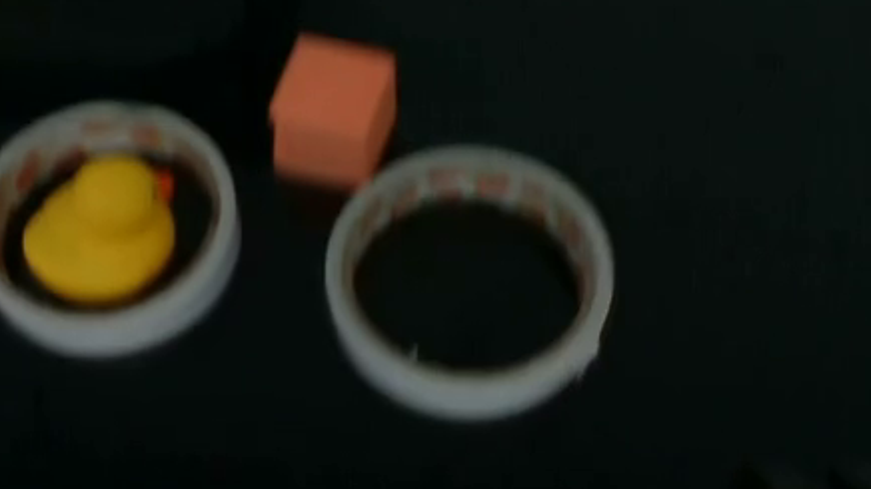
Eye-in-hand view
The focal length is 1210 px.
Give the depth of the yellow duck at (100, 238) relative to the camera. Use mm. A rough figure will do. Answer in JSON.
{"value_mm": 408}

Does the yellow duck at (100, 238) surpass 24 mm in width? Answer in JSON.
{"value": true}

